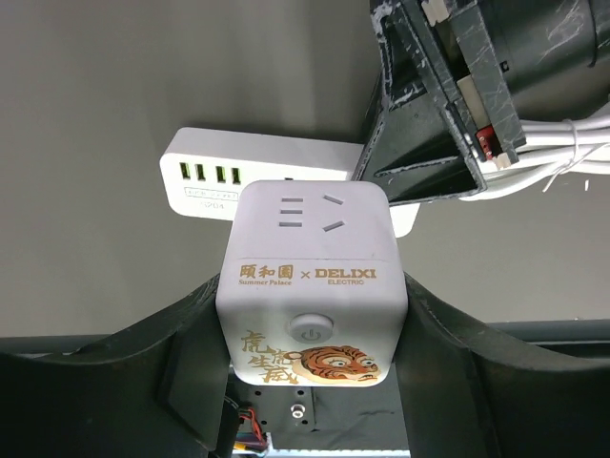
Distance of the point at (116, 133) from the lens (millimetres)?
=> 258mm.
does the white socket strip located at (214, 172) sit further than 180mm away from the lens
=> Yes.
